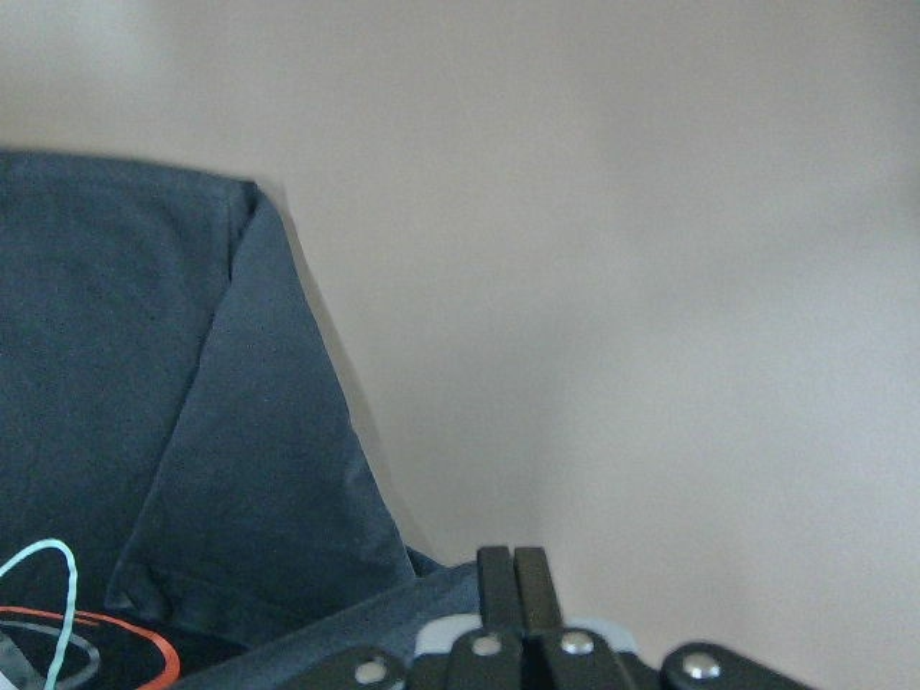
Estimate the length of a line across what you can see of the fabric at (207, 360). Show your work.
True span ~ 23.5 cm
Edges: (207, 176), (207, 634)
Apparent span = 634 - 176 = 458 px
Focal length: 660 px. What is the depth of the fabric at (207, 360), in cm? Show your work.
Distance = focal length * true span / apparent span = 660 * 23.5 / 458 = 33.9 cm
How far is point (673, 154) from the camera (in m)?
0.38
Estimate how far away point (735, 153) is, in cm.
37.4
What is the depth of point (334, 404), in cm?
34.5
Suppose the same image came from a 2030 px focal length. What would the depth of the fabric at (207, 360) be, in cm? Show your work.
Distance = focal length * true span / apparent span = 2030 * 23.5 / 458 = 104.2 cm
